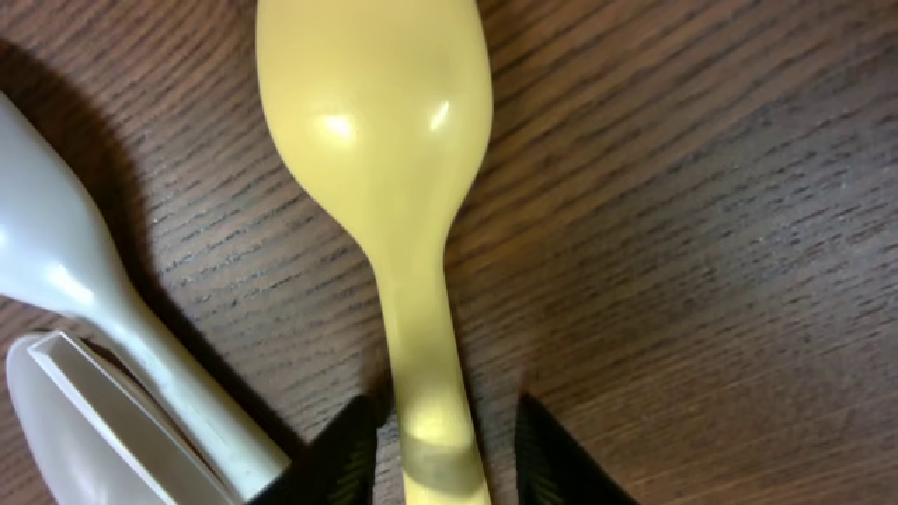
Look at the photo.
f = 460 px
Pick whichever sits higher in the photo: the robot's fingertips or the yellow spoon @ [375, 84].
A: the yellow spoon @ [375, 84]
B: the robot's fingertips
A
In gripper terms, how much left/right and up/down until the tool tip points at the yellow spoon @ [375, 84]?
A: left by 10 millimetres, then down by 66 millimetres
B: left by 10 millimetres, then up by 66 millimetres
B
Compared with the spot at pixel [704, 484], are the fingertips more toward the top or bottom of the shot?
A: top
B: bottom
A
